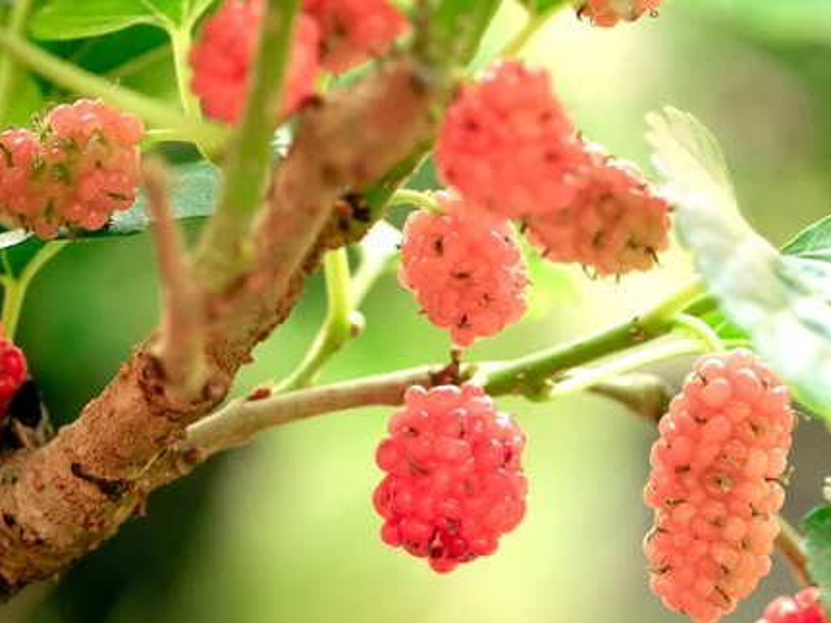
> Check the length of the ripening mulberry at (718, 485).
2.5 cm
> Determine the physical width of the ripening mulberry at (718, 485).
1.2 cm
